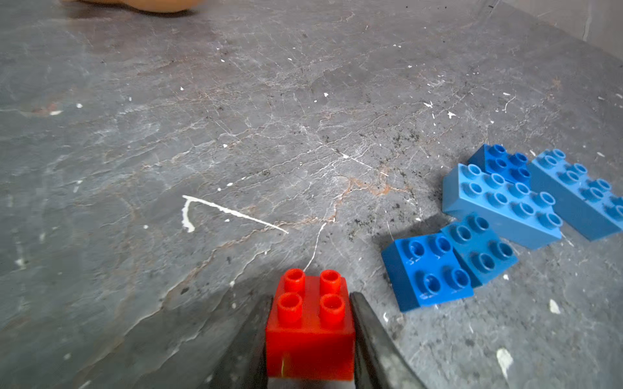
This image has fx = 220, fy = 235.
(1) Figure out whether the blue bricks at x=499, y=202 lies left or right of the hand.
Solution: right
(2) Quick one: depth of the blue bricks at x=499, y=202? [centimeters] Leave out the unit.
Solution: 13.8
